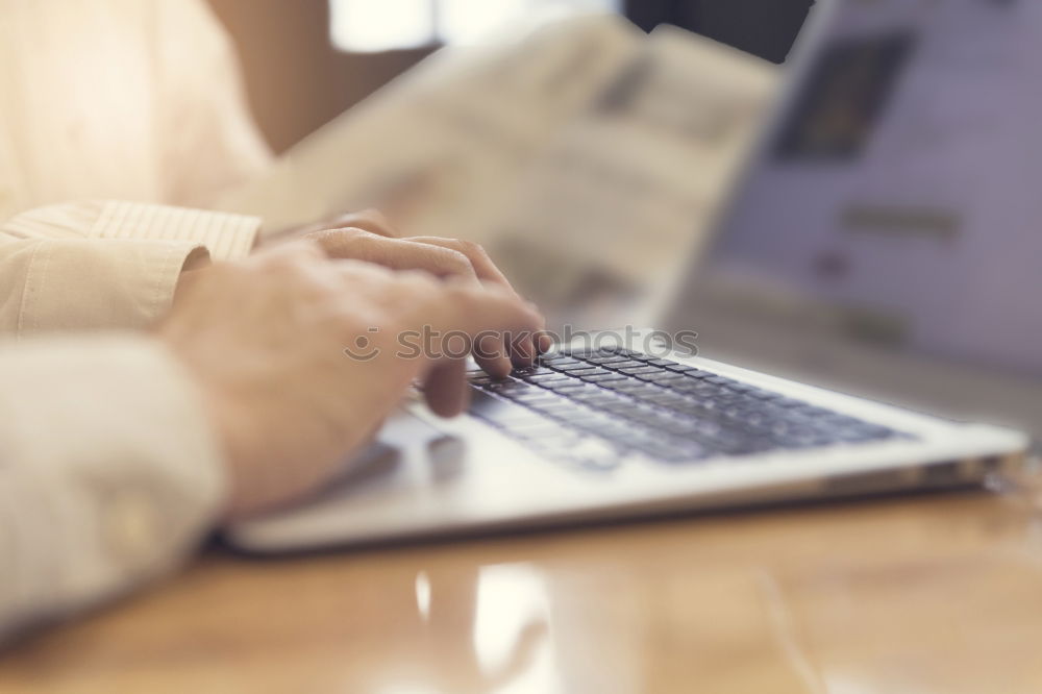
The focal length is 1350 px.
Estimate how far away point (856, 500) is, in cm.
52.6
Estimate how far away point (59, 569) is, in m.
0.449
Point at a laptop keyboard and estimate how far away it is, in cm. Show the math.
Position in the image: (651, 412)
Endpoints: (473, 399), (904, 437)
Size in pixels = √((904 - 473)² + (437 - 399)²) = 433 px
Real size ≈ 19.0 cm
Distance from the camera = focal length · real size / size in pixels = 1350 · 19.0 / 433 = 59.2 cm
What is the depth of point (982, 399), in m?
0.589
